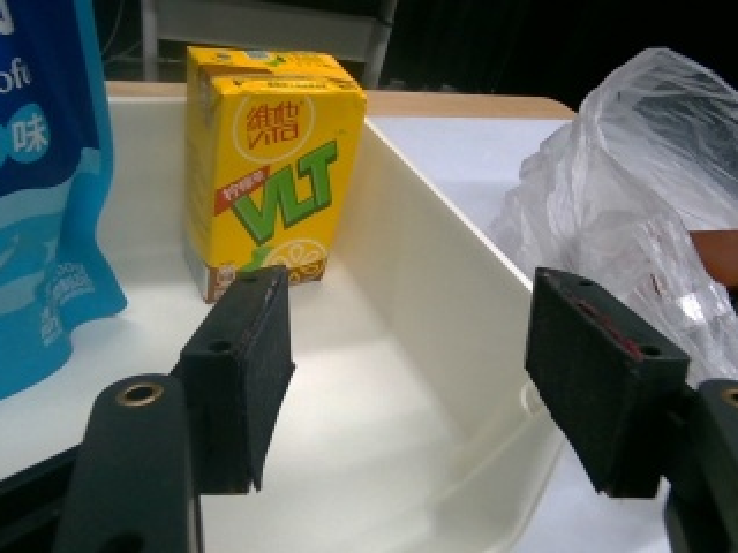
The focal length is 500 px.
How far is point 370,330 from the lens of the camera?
0.256 meters

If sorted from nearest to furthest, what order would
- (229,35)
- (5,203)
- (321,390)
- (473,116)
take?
(5,203), (321,390), (473,116), (229,35)

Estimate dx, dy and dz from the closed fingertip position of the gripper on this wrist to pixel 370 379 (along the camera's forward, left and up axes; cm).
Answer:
(12.1, 0.8, -4.0)

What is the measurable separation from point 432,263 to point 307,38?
5.340ft

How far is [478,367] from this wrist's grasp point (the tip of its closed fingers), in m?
0.103

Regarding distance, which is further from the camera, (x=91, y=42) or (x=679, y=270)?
(x=679, y=270)

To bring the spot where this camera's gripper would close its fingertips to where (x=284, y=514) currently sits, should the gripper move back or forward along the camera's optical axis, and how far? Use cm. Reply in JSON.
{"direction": "forward", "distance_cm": 6.7}

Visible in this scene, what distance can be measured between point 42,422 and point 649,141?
40.3cm

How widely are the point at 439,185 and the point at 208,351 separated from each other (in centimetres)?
33.8

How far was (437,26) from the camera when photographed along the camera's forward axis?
2.028m

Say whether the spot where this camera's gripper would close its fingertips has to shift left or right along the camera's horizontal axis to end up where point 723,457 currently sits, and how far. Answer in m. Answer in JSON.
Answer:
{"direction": "right", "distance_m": 0.033}

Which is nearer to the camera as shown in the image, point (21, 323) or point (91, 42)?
point (91, 42)

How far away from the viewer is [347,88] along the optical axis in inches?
7.91

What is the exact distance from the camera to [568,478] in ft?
0.727

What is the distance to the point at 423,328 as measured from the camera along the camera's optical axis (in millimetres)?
232

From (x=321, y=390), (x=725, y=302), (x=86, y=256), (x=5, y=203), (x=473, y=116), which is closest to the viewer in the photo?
(x=5, y=203)

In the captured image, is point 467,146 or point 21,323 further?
point 467,146

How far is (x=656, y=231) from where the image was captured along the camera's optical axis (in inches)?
6.81

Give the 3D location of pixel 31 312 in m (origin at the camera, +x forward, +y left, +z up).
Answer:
(0.170, 0.116, -0.012)

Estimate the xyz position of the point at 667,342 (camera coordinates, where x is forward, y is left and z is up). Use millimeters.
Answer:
(74, -44, -10)

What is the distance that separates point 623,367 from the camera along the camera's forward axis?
7.2cm

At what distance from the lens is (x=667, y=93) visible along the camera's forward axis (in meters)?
0.333

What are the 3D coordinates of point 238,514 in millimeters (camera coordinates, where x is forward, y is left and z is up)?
(176, 46, -85)

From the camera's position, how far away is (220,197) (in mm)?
203

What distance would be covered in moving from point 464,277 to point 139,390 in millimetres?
156

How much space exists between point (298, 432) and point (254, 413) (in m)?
0.137
